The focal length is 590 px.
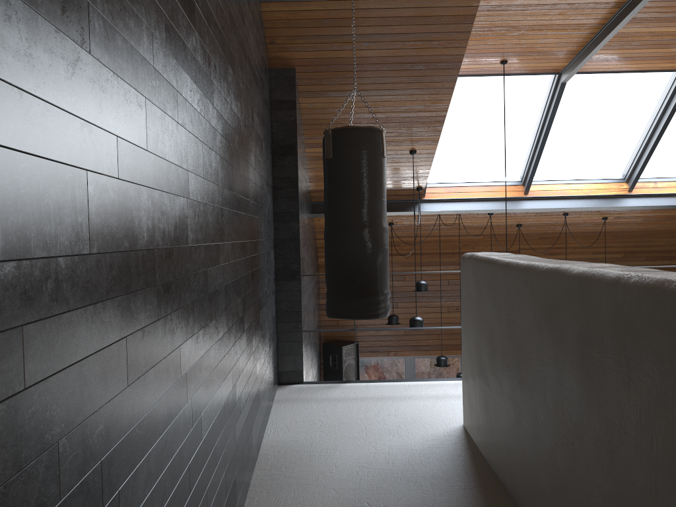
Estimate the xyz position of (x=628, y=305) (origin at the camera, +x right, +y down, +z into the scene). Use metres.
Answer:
(0.77, 0.14, 1.56)

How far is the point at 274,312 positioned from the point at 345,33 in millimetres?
2244

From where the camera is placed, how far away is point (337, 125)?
5685 millimetres

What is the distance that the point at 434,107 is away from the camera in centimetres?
543

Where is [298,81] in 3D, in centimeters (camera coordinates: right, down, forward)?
(-34, -146, 501)

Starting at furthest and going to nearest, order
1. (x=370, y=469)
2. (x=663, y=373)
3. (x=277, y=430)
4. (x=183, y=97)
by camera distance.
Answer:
(x=277, y=430)
(x=370, y=469)
(x=183, y=97)
(x=663, y=373)

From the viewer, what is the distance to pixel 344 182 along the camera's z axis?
3.79 meters

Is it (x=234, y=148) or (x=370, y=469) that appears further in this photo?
(x=370, y=469)

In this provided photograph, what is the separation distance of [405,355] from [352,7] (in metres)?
6.64

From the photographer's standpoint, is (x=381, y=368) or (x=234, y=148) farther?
(x=381, y=368)

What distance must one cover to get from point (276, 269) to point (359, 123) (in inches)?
68.6

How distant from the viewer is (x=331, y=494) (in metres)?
2.79

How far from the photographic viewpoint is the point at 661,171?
740 cm

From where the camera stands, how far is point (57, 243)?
0.85 m

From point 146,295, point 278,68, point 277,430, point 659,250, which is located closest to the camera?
point 146,295

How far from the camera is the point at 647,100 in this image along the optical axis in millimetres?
6525

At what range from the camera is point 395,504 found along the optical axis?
106 inches

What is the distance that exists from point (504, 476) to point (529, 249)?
678cm

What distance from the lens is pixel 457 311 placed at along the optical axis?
377 inches

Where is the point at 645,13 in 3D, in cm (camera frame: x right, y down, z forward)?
(256, -199, 488)

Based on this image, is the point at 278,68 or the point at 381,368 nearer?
the point at 278,68

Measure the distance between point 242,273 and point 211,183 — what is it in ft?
2.74

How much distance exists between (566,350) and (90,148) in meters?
1.63
